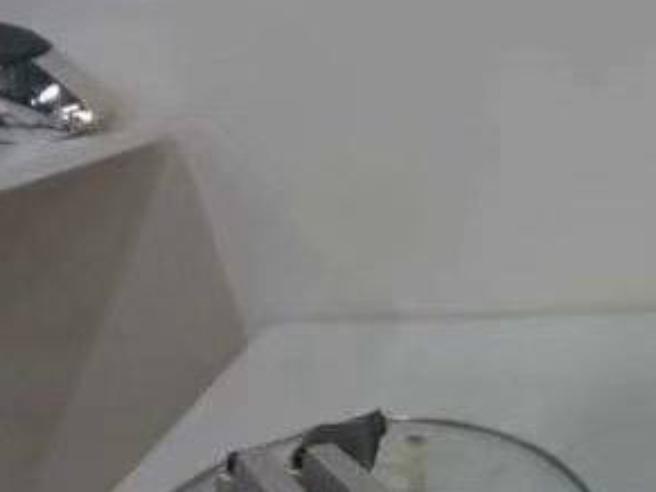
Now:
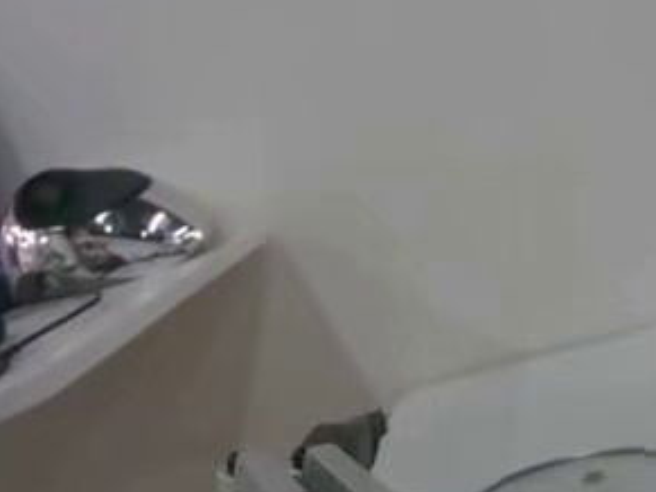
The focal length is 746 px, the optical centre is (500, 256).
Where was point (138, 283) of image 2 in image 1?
[10, 147]
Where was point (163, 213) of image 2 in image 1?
[57, 86]
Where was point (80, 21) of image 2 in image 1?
out of view
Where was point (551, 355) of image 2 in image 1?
[421, 321]
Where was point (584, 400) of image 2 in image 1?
[437, 370]
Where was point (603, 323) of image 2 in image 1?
[478, 302]
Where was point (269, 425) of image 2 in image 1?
[125, 327]
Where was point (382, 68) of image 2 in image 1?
out of view
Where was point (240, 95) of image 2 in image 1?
out of view
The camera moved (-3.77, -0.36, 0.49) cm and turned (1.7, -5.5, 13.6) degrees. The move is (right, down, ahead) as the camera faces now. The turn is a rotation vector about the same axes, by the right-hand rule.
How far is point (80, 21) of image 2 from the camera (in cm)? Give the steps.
Match in image 1: out of view, so can't triangulate
Estimated depth ≈ 70.1 cm
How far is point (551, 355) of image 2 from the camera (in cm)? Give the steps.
Match in image 1: (421, 321)
Lens distortion: small
Without the rotation = (421, 321) rotated by (-1.7, 5.5, -13.6) degrees = (512, 351)
Disparity in x = 512 - 551 = -39 px
Pixels from centre = 512 - 500 = 12 px
Depth = (focal length * move right - pixels from centre * move ahead) / disparity = (746 * (-3.77) - 12 * 0.49) / (-39) = (-2812.42 - 5.88) / (-39) = -2818.3 / (-39) = 72.3 cm
